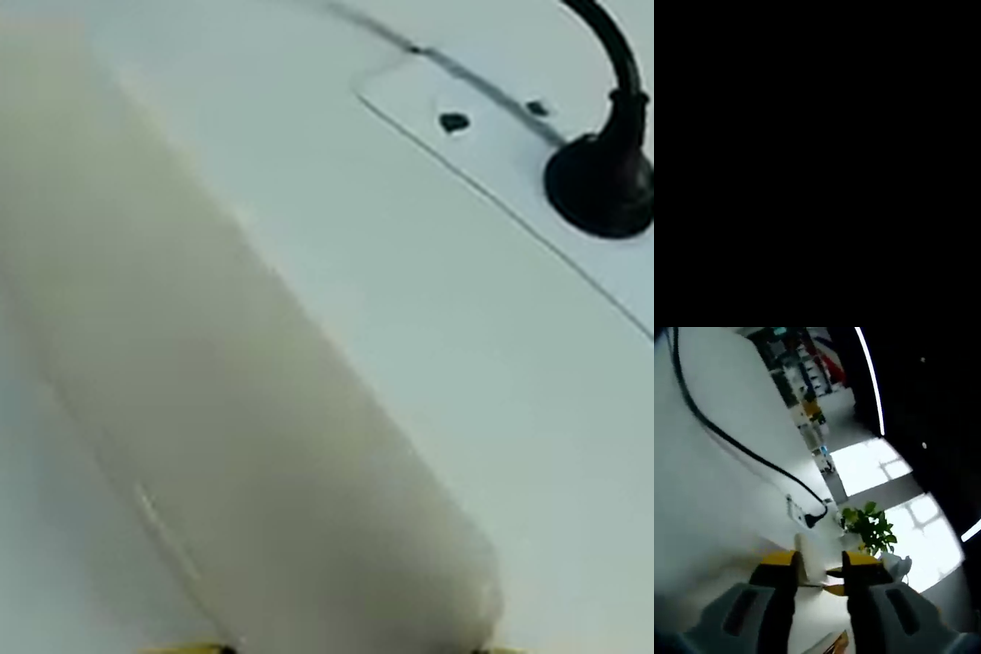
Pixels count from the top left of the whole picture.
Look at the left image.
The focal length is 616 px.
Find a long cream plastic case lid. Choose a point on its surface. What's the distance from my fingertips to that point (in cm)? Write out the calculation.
Where the fingertips would meet: pixel (409, 628), depth ≈ 12.8 cm
Long cream plastic case lid: pixel (197, 363), depth ≈ 14.6 cm
Forward = object depth − fingertip depth = 14.6 − 12.8 = 1.8 cm
Right of the fingertips ≈ -5.0 cm
Down from the fingertips ≈ -5.9 cm
Distance = √(forward² + right² + down²) = √(1.8² + (-5.0)² + (-5.9)²) = 7.9 cm
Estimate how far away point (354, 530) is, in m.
0.13
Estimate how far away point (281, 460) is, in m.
0.13
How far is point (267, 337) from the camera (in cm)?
15.0
